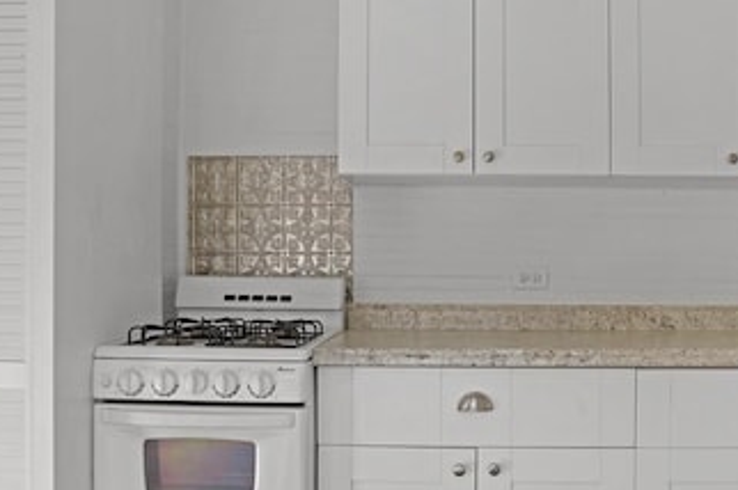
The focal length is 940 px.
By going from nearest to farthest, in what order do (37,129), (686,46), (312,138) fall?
(37,129) < (686,46) < (312,138)

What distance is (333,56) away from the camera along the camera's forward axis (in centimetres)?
335

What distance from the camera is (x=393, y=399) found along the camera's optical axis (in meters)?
2.48

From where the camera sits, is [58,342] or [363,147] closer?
[58,342]

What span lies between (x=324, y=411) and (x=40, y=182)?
2.96 feet

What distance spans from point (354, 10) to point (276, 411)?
125cm

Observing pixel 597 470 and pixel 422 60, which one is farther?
pixel 422 60

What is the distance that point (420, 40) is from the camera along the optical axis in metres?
2.87

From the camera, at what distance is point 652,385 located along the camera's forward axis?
243cm

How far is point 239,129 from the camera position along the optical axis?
3.40 meters

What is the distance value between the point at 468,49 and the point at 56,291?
139cm

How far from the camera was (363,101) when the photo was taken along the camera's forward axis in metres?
2.87

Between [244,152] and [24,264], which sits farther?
[244,152]

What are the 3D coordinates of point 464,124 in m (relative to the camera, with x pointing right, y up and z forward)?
(0.29, 0.36, 2.86)

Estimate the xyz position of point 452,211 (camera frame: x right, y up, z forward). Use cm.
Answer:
(29, 11, 326)

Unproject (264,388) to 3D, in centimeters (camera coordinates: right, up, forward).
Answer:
(-26, -36, 237)

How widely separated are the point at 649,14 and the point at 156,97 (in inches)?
60.9

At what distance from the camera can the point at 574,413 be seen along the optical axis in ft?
8.00

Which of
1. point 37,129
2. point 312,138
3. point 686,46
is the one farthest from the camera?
point 312,138

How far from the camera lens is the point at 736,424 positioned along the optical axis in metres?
2.41

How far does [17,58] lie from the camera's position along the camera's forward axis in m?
2.25

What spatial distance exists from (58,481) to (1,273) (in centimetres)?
50

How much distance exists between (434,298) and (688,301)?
2.89 feet
